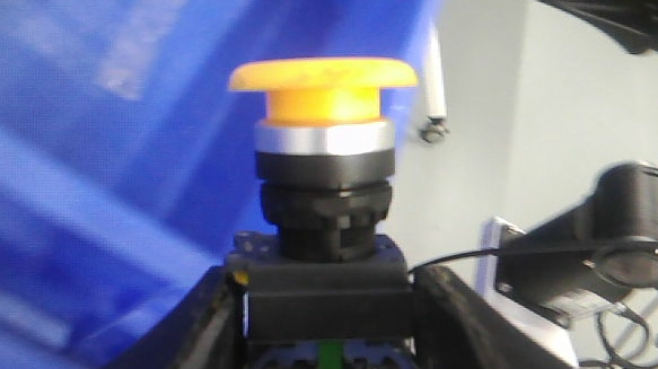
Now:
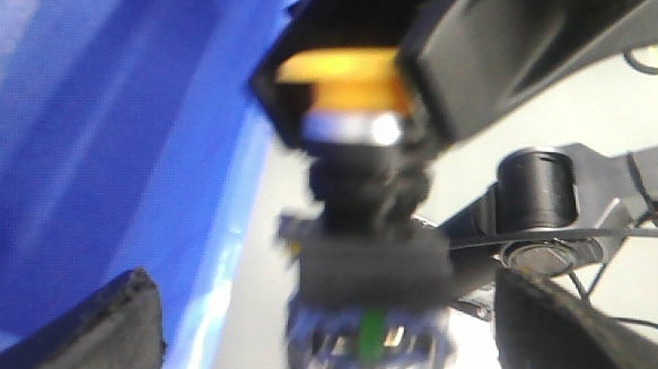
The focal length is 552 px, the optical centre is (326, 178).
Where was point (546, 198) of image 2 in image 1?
[650, 209]
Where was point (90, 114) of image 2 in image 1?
[226, 94]
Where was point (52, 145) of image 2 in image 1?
[194, 117]
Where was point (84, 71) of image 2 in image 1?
[222, 56]
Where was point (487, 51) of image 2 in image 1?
moved
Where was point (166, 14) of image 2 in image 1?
[293, 10]
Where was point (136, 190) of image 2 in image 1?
hidden
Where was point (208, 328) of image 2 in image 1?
hidden
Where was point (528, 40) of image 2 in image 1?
moved
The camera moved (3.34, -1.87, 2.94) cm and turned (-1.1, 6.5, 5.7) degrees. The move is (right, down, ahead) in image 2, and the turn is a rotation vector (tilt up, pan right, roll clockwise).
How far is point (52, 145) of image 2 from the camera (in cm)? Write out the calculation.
In image 1: (194, 117)
Lens distortion: small
With the camera's turn undone = (194, 117) rotated by (1.1, -6.5, -5.7) degrees = (119, 121)
Parallax in x = 119 - 52 = 67 px
Pixels from centre = 119 - 326 = -207 px
Depth = (focal length * move right - pixels from centre * move ahead) / parallax = (552 * 3.34 - (-207) * 2.94) / 67 = (1843.68 - (-608.58)) / 67 = 2452.26 / 67 = 36.6 cm
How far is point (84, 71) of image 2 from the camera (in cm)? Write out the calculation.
In image 1: (222, 56)
Lens distortion: small
With the camera's turn undone = (222, 56) rotated by (1.1, -6.5, -5.7) degrees = (142, 56)
Parallax in x = 142 - 84 = 58 px
Pixels from centre = 142 - 326 = -184 px
Depth = (focal length * move right - pixels from centre * move ahead) / parallax = (552 * 3.34 - (-184) * 2.94) / 58 = (1843.68 - (-540.96)) / 58 = 2384.64 / 58 = 41.1 cm
